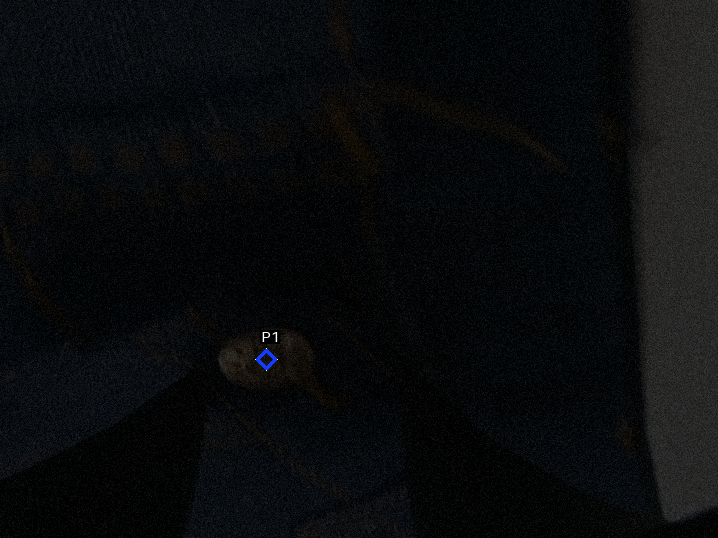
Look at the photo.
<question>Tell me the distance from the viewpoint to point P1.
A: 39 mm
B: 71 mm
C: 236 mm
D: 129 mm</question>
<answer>D</answer>
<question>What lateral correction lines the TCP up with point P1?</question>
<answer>left 6 mm</answer>
